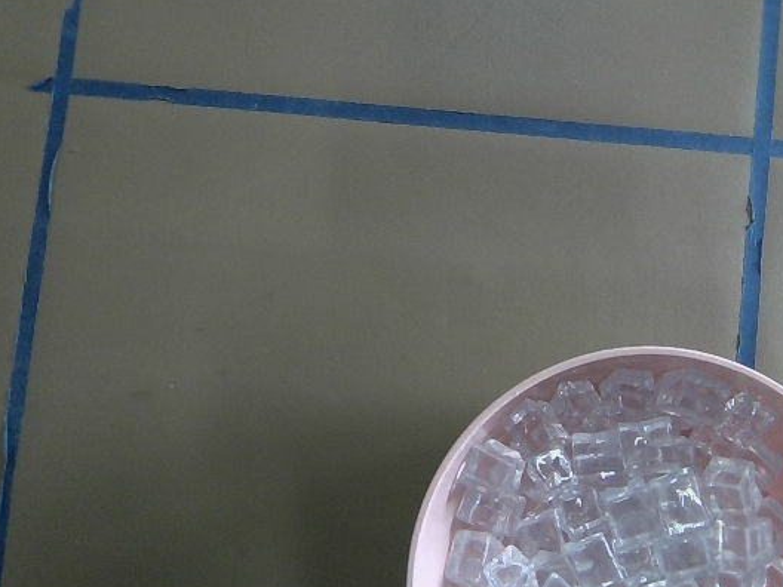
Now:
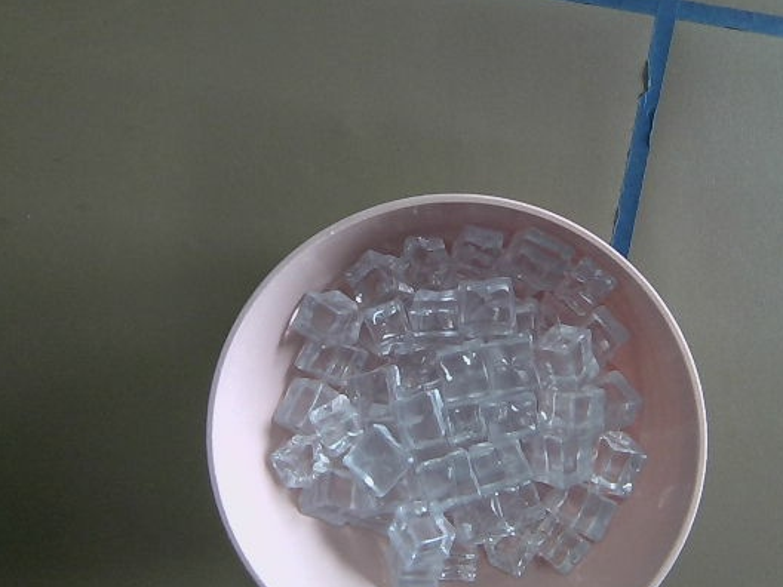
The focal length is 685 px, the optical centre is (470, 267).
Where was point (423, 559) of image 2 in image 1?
out of view
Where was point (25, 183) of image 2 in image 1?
[168, 354]
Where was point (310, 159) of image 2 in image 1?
[442, 310]
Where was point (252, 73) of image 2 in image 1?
[383, 235]
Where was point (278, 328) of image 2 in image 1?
[448, 484]
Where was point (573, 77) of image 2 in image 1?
[682, 216]
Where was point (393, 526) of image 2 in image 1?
out of view
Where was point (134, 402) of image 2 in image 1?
[280, 565]
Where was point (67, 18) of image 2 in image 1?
[206, 197]
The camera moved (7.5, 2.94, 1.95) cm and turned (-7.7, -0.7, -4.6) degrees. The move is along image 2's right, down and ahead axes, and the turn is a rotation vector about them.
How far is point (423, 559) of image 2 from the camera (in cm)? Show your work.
Same point in image 1: out of view, so can't triangulate
Depth ≈ 32.2 cm
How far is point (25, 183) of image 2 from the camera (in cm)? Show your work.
Same point in image 1: (168, 354)
Lens distortion: small
Without the rotation = (168, 354) rotated by (7.7, 0.7, 4.6) degrees = (177, 238)
Shift in x = 177 - 25 = 152 px
Pixels from centre = 177 - 470 = -293 px
Depth = (focal length · move right - pixels from centre · move ahead) / shift = (685 · 7.5 - (-293) · 1.95) / 152 = (5137.5 - (-571.35)) / 152 = 5708.85 / 152 = 37.6 cm
